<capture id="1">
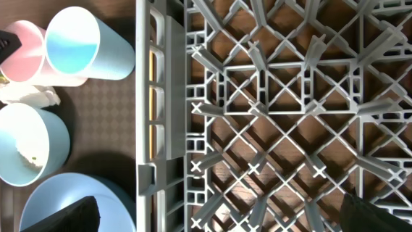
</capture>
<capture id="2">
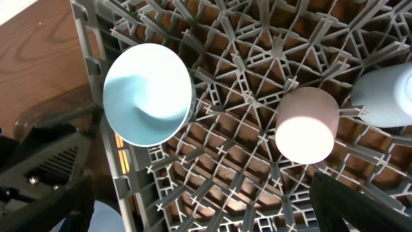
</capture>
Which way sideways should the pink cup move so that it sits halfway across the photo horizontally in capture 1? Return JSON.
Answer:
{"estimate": "right"}
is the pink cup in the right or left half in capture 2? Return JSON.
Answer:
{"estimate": "right"}
